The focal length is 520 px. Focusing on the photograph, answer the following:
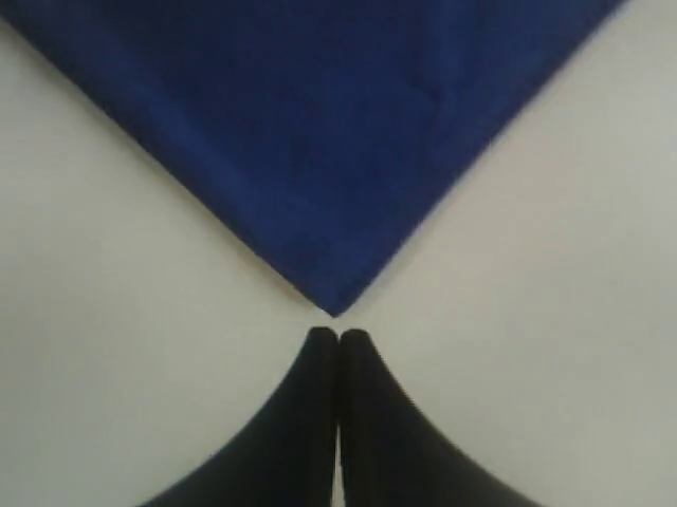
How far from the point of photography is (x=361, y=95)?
0.657 feet

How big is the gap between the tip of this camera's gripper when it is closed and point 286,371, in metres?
0.099

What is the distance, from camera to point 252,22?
0.194 m

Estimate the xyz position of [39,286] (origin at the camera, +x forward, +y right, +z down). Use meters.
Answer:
(0.204, -0.115, 0.022)

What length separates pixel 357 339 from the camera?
10.9 cm

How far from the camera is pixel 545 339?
21.9cm

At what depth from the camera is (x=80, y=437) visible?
21.2cm

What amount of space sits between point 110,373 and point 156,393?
2.0 cm

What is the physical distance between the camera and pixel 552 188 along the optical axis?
0.212 m

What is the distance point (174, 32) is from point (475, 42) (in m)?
0.112

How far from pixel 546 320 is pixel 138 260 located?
0.549ft

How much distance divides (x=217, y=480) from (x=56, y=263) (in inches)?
6.70

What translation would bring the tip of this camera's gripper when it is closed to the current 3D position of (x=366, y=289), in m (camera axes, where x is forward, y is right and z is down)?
(0.091, 0.012, -0.008)

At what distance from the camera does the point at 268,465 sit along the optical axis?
0.066m

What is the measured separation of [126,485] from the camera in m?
0.216

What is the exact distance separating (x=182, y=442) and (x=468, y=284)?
134 millimetres

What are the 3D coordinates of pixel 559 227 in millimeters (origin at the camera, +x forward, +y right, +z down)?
(214, 90, -1)

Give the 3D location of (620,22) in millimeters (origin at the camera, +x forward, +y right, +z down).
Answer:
(204, 110, -81)

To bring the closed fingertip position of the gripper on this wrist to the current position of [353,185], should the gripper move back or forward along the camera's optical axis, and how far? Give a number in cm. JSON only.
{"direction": "forward", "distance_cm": 8.4}

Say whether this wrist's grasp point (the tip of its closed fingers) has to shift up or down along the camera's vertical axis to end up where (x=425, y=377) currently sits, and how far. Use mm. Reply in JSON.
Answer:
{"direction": "down", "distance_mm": 29}

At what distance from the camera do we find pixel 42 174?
0.652 ft
